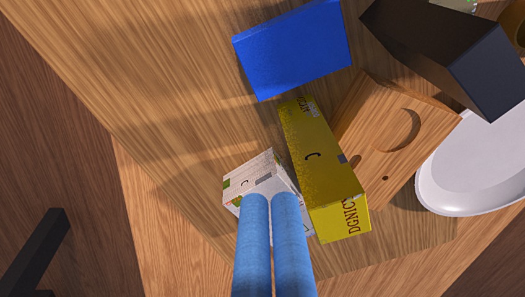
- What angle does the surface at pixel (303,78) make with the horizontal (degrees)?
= 0
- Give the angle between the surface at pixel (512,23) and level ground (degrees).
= 88
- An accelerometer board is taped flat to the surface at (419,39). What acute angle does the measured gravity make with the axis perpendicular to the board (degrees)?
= 90
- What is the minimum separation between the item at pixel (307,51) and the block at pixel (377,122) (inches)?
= 0.7
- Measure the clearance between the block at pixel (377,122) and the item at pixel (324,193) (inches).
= 0.3
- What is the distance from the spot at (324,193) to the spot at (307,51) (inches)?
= 4.4
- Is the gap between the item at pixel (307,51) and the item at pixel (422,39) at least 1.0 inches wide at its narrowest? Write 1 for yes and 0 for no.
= 0
